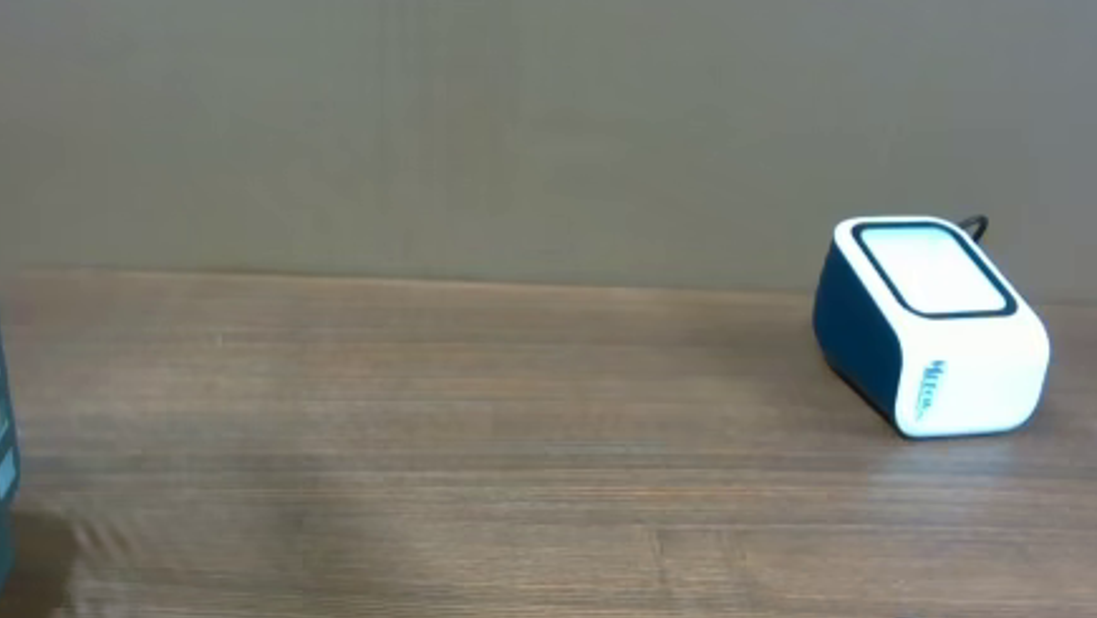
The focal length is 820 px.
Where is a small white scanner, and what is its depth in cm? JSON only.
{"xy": [931, 334], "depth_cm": 43.3}
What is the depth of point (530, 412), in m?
0.470
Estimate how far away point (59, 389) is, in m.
0.480
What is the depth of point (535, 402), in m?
0.478
